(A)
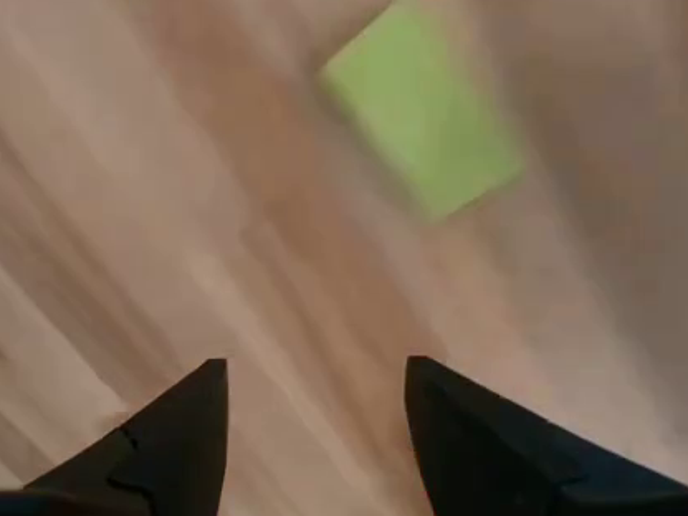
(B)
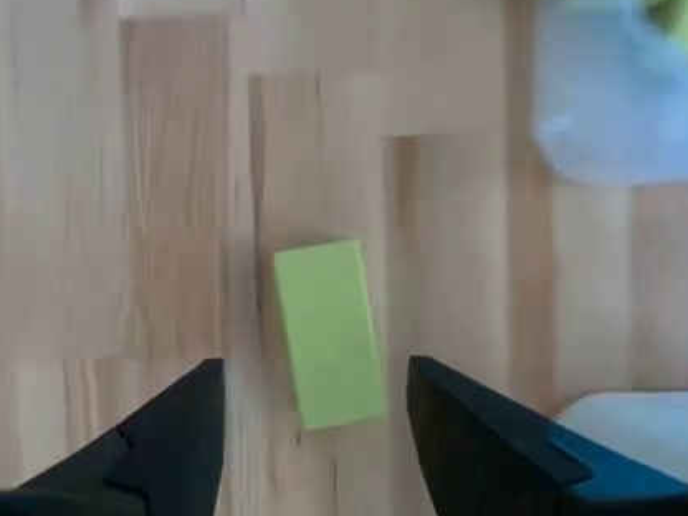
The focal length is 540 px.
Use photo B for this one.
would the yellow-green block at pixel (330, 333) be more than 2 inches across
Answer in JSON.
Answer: {"value": false}
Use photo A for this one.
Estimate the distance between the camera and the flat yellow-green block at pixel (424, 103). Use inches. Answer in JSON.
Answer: {"value_in": 6.3}
